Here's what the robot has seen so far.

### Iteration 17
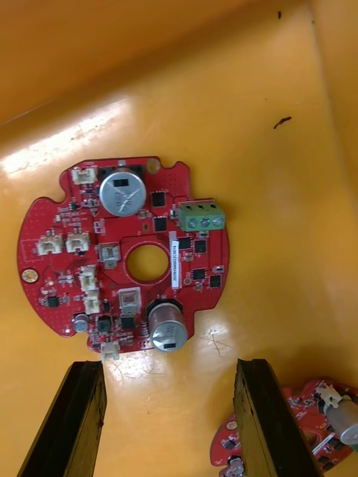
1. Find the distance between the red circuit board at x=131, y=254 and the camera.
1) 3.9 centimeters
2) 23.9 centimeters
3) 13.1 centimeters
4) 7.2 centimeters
3)

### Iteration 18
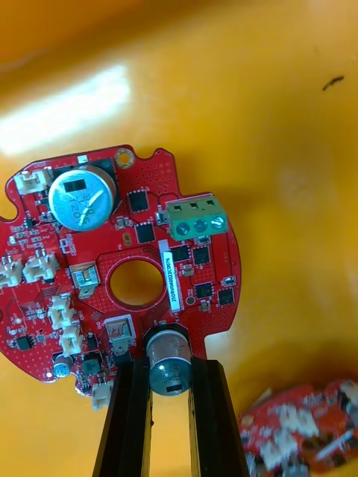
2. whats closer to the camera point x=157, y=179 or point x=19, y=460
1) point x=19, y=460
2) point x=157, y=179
2)
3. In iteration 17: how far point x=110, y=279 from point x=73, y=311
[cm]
2.3 centimeters

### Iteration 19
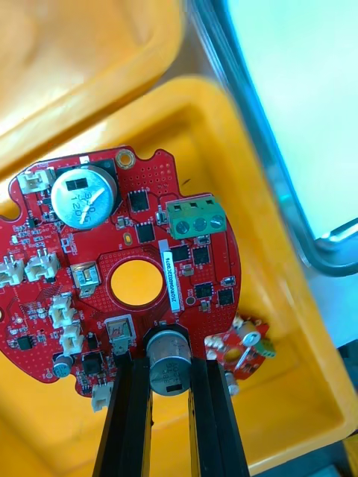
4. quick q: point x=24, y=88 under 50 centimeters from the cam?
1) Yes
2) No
1)
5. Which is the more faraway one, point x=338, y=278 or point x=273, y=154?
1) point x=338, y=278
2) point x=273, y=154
1)
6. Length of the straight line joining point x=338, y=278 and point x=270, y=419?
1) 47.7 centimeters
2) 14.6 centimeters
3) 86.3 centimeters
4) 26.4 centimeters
2)

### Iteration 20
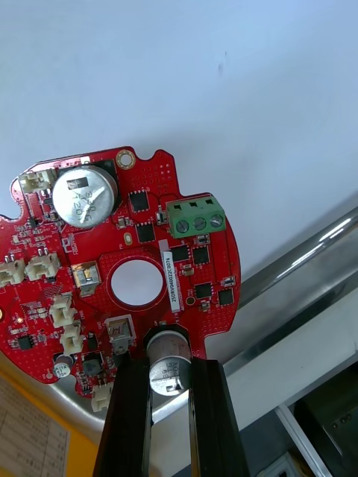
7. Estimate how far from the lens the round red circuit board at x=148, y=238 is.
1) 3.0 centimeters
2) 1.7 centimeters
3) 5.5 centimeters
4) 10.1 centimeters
4)
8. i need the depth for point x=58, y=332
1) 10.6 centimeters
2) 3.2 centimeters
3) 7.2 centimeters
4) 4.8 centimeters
1)

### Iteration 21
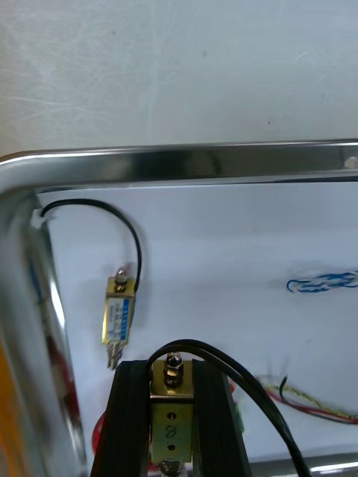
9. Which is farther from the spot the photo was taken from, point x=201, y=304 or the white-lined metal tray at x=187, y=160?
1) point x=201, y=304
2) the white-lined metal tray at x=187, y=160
1)
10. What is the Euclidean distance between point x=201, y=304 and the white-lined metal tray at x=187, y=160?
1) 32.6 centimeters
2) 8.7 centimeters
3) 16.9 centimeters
2)
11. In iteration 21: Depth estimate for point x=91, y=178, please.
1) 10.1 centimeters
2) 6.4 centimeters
1)
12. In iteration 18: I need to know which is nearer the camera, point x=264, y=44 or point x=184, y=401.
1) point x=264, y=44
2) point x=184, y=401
1)
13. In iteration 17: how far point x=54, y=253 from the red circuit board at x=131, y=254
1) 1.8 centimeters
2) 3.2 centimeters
2)
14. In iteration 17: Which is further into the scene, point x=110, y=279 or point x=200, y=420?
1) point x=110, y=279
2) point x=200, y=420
2)
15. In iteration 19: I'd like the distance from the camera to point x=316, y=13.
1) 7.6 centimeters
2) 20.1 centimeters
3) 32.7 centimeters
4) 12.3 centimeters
2)
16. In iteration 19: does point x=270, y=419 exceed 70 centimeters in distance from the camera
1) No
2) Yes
1)
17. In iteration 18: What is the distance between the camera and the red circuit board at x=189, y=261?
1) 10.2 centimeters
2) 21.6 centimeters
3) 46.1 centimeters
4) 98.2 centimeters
1)
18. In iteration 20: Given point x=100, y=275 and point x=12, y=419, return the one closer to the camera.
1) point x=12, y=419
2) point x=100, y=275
2)
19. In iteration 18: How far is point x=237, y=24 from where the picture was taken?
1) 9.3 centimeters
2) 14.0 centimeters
1)
